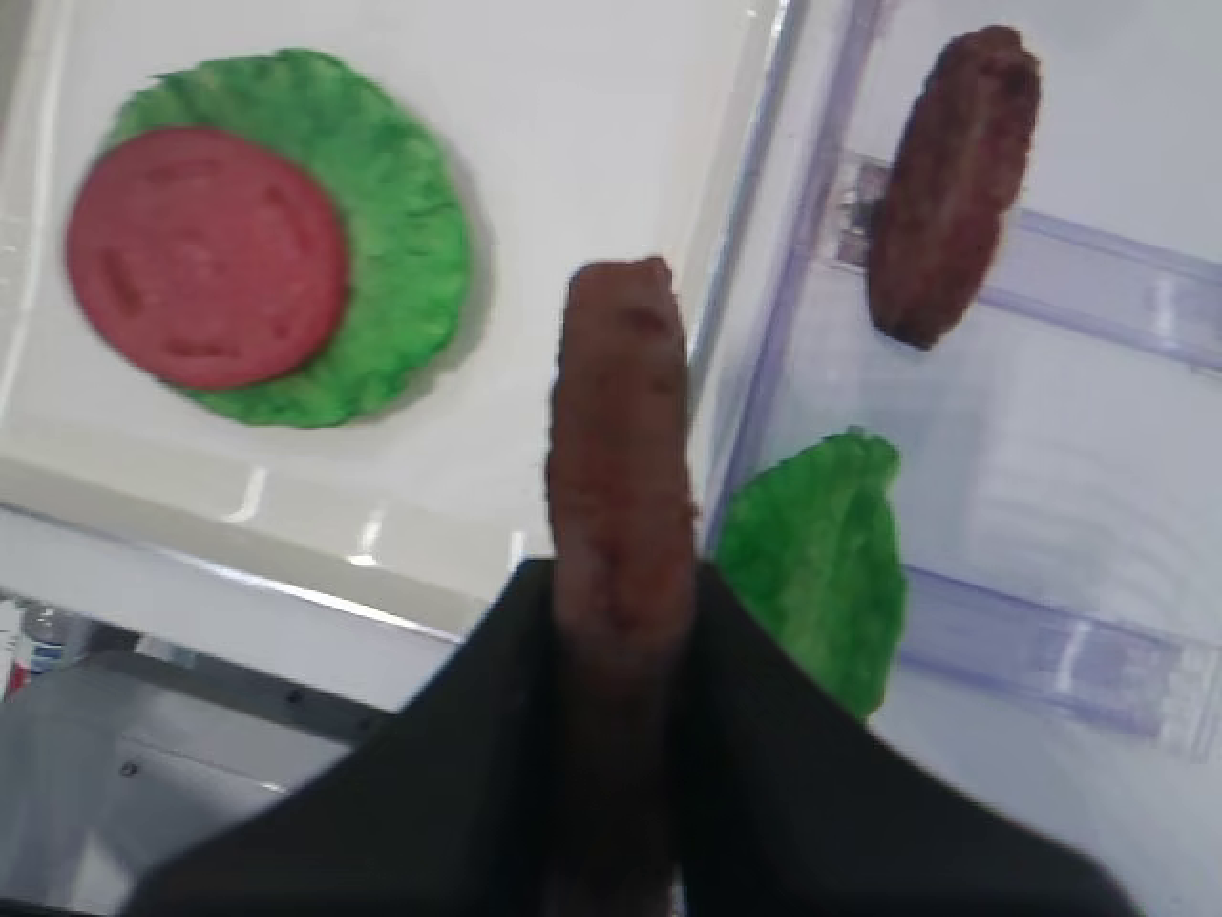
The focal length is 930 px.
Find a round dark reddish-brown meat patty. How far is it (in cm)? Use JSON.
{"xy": [615, 459], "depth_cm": 9.7}
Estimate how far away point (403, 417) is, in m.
0.319
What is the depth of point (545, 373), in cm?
31.7
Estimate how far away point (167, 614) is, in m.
0.328
